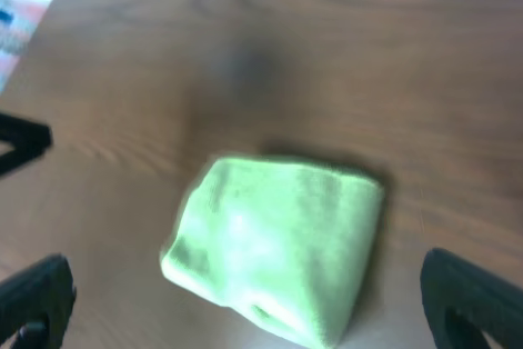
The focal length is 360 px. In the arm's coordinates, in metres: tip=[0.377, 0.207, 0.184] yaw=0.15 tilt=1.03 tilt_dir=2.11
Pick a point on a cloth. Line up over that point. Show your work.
Cloth: at (268, 252)
Going straight down, the gripper lands at: (392, 315)
Error right in the picture: about -0.060 m
Error up in the picture: about 0.036 m
Picture right, in the arm's axes = (cos(yaw), sin(yaw)) = (cos(0.15), sin(0.15)) = (0.989, 0.149)
Picture up, in the arm's axes = (-sin(yaw), cos(yaw)) = (-0.149, 0.989)
Move = error right * picture right + error up * picture up = -0.060 * (0.989, 0.149) + 0.036 * (-0.149, 0.989) = (-0.065, 0.027) m
Goal = tip + move = (0.377, 0.207) + (-0.065, 0.027) = (0.312, 0.234) m
Length of the move = sqrt((-0.065)^2 + 0.027^2) = 0.070 m
Lined up to begin with (within 0.02 m)? 0.070 >= 0.02, so no
